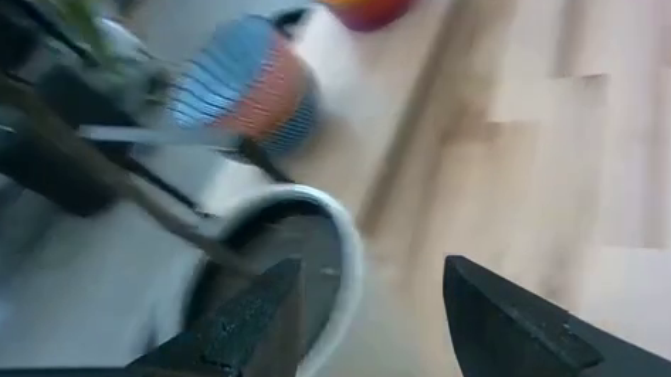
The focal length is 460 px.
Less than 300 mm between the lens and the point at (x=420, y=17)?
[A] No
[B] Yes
A
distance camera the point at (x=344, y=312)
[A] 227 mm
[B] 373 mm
A
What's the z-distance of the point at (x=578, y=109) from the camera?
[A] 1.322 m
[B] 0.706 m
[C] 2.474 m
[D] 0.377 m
D
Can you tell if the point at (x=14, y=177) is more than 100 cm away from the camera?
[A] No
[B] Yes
B
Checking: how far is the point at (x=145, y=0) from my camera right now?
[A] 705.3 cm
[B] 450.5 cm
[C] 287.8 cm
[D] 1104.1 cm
B
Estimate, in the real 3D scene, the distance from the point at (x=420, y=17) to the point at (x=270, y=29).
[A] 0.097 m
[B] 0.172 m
B
